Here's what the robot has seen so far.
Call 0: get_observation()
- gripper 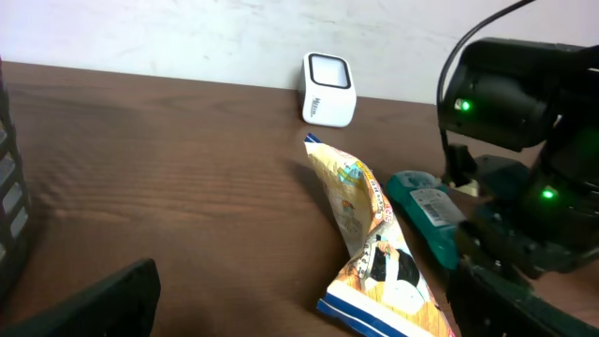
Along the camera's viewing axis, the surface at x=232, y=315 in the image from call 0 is 0.236 meters out.
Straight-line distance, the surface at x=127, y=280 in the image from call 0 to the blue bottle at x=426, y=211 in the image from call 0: 0.320 meters.
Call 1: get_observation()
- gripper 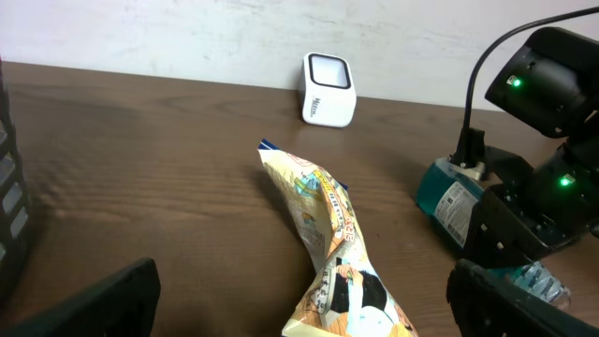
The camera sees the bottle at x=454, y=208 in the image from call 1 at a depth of 0.329 meters.
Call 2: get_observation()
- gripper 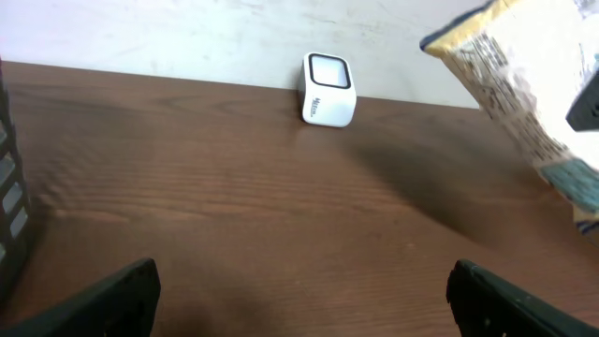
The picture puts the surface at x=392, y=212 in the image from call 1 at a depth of 0.379 meters.
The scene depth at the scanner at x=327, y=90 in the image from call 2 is 0.491 meters.
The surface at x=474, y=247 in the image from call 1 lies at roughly 0.307 meters from the camera.
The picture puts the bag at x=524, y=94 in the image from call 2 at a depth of 0.224 meters.
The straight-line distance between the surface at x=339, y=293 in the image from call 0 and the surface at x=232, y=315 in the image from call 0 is 0.087 meters.
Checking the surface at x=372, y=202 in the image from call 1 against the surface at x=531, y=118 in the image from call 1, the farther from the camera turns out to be the surface at x=372, y=202 in the image from call 1.
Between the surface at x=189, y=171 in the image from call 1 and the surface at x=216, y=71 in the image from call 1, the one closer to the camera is the surface at x=189, y=171 in the image from call 1.
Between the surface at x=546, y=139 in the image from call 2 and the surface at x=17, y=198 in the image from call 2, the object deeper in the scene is the surface at x=546, y=139 in the image from call 2.
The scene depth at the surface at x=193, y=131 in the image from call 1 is 0.425 meters.
